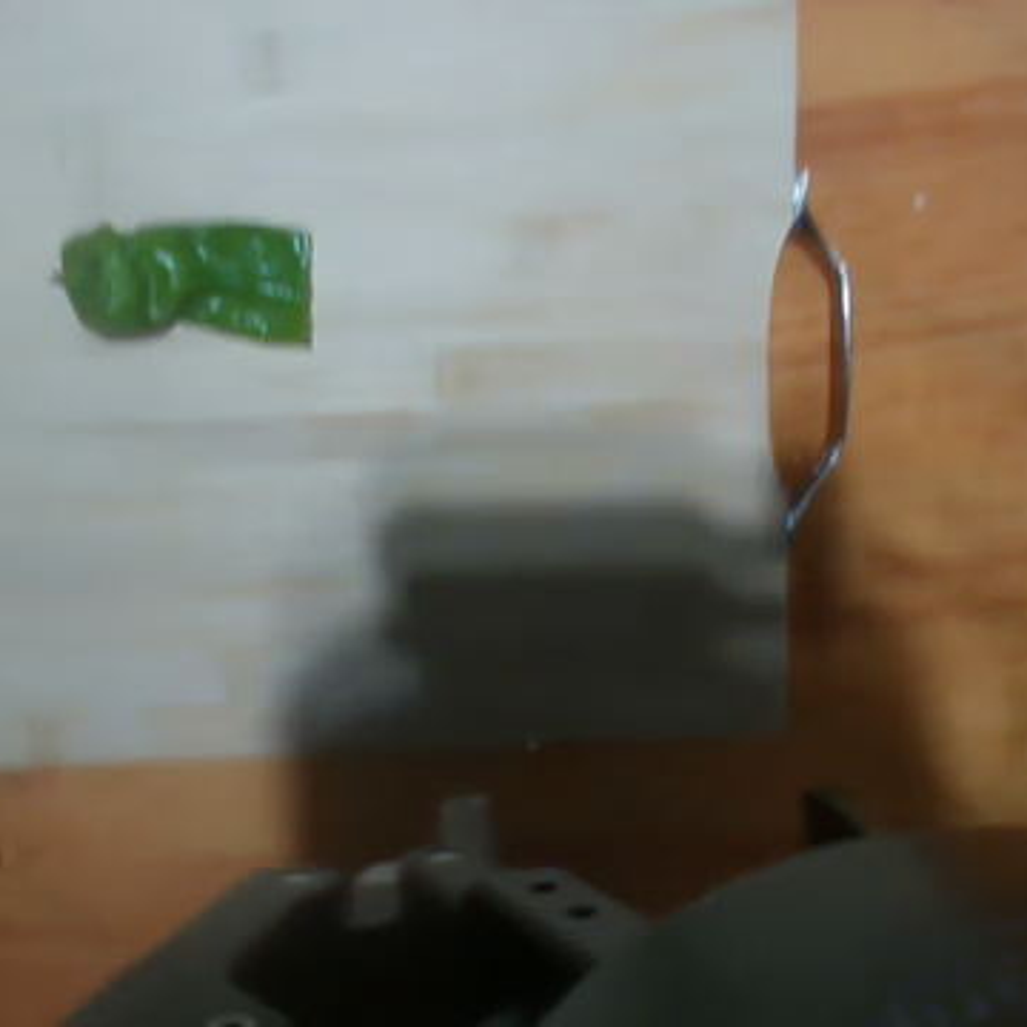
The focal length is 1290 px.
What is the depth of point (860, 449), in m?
0.420
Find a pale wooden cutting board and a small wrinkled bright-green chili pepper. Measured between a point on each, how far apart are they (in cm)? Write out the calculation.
Pale wooden cutting board: at (55, 540), depth ≈ 40.3 cm
Small wrinkled bright-green chili pepper: at (215, 275), depth ≈ 37.9 cm
Difference in the image plane ≈ 9.5 cm
Depth difference = 40.3 - 37.9 = 2.4 cm
Distance = √(difference in the image plane² + depth difference²) = √(9.5² + 2.4²) = 9.8 cm
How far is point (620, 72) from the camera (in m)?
0.386
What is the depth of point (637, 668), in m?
0.419
